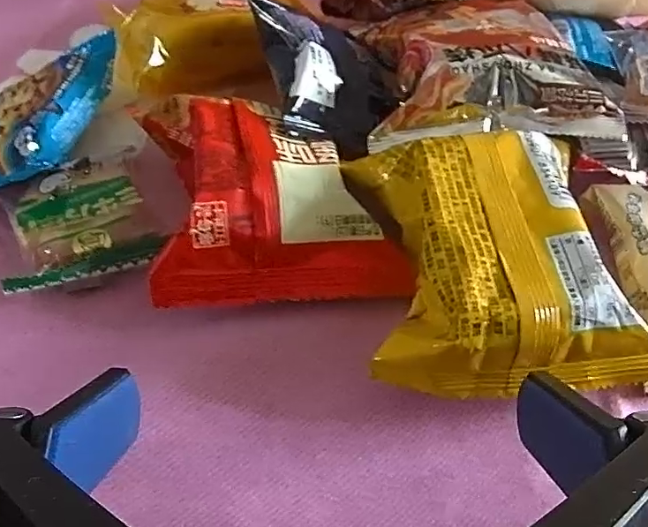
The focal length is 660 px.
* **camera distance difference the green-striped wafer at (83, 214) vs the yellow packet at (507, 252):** 37 millimetres.
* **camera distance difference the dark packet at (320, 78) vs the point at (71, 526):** 177 millimetres.
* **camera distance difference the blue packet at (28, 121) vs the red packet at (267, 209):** 34 millimetres.
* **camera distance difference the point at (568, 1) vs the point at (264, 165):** 91 millimetres.
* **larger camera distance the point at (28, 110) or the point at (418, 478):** The point at (28, 110).
